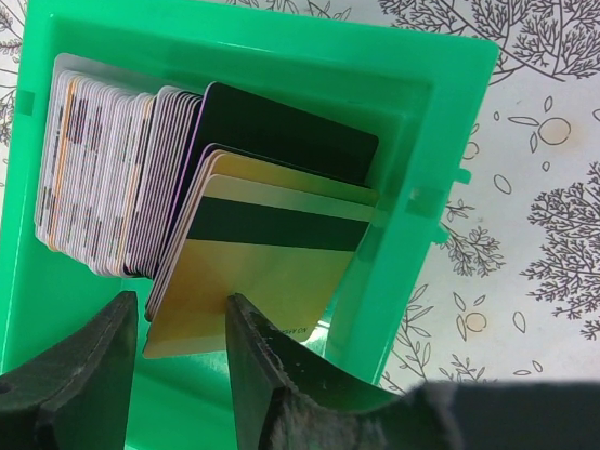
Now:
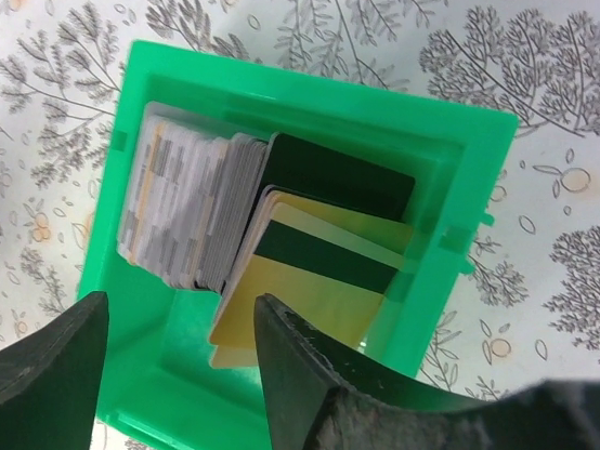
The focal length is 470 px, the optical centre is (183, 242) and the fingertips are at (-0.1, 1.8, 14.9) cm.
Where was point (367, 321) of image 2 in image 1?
[328, 300]
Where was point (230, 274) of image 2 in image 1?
[164, 255]
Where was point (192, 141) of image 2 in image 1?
[111, 98]
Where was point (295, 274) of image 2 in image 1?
[241, 251]
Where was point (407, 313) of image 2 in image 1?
[374, 289]
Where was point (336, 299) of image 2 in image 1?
[291, 278]
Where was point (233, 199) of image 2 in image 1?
[162, 166]
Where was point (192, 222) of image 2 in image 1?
[117, 196]
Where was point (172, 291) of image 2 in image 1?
[100, 279]
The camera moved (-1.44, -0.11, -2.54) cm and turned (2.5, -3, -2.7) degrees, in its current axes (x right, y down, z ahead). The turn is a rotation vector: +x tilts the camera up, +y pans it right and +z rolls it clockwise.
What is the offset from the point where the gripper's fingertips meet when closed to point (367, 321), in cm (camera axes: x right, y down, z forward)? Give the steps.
Match in image 1: (328, 300)
Lens distortion: small, but the shift is too small to rely on once the turn is undone
Depth ≈ 17.9 cm
Right of the camera = (x − centre x) × depth ÷ focal length = (367 − 183) × 17.9 ÷ 470 = 7.0 cm
Down from the camera = (y − centre y) × depth ÷ focal length = (321 − 242) × 17.9 ÷ 470 = 3.0 cm
From the fingertips = (right, down, depth) − fingertips = (7.0, 3.0, 17.9) − (-0.1, 1.8, 14.9) = (7.1, 1.2, 3.0) cm
Between the fingers? no
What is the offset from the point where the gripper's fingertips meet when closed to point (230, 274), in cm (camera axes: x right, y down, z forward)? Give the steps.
Match in image 1: (164, 255)
Lens distortion: small
Without the rotation = (164, 255) rotated by (-2.5, 3, 2.7) degrees = (188, 275)
Shift in x = 188 − 230 = -42 px
Pixels from centre = 188 − 183 = 5 px
Depth = (focal length × move right − pixels from centre × move ahead) ÷ shift = (470 × (-1.44) − 5 × (-2.54)) ÷ (-42) = (-676.8 − (-12.7)) ÷ (-42) = -664.1 ÷ (-42) = 15.8 cm
Right of the camera = (x − centre x) × depth ÷ focal length = (230 − 183) × 15.8 ÷ 470 = 1.6 cm
Down from the camera = (y − centre y) × depth ÷ focal length = (274 − 242) × 15.8 ÷ 470 = 1.1 cm
From the fingertips = (right, down, depth) − fingertips = (1.6, 1.1, 15.8) − (-0.1, 1.8, 14.9) = (1.7, -0.7, 0.9) cm
Between the fingers? maybe
